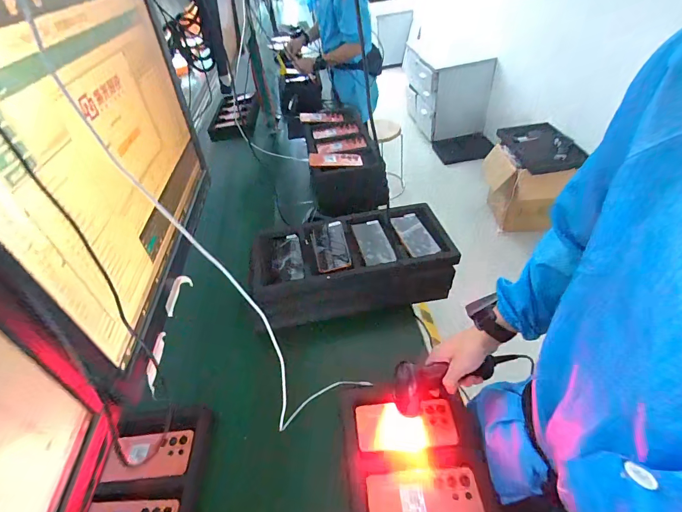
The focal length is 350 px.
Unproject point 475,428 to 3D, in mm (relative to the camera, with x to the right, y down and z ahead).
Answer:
(238, 307, 633)

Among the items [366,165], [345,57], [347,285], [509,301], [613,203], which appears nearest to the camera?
[613,203]

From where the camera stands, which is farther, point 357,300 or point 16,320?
point 357,300

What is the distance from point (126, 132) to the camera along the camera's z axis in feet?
1.030

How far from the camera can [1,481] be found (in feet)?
0.603

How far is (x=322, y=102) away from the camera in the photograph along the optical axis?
2.053 m

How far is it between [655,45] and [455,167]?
1.457m

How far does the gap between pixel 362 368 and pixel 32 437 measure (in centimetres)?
84.0

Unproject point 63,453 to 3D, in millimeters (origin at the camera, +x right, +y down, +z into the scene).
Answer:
(-184, 130, 226)

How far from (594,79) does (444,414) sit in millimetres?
1398

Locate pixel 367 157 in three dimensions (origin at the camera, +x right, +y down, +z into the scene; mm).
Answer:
(85, -327, 1137)

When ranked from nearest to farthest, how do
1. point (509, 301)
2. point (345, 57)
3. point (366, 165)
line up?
1. point (509, 301)
2. point (366, 165)
3. point (345, 57)

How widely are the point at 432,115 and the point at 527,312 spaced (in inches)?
97.66

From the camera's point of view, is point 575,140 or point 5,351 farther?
point 575,140

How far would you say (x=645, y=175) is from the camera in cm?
25.0

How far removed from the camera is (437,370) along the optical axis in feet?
1.947

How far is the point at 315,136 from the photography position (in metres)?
1.309

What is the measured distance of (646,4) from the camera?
3.705 ft

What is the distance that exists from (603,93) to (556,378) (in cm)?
149.5

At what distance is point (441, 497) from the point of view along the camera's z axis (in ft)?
1.830

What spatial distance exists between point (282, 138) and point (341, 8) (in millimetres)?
637

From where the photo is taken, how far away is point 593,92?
1.385 metres

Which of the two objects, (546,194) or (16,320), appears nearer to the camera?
(16,320)
